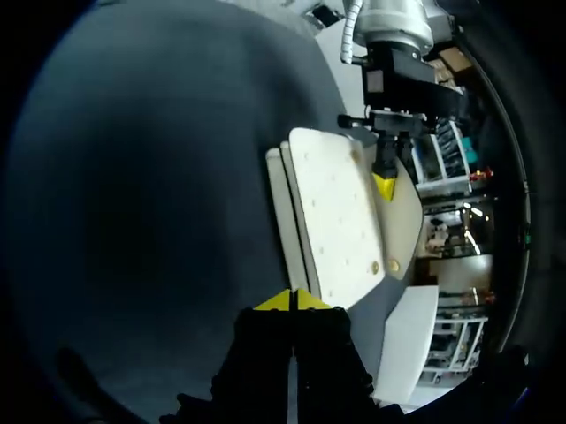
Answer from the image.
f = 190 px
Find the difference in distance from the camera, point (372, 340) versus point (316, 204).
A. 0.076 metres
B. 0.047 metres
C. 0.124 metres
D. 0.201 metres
D. 0.201 metres
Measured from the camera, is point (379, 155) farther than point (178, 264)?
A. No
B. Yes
B. Yes
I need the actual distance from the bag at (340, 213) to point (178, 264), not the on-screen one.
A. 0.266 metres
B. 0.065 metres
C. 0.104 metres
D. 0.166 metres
D. 0.166 metres
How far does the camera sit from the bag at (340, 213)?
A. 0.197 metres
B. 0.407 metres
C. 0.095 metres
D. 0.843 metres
A. 0.197 metres
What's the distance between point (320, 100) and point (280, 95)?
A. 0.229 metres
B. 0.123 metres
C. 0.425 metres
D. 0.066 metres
B. 0.123 metres
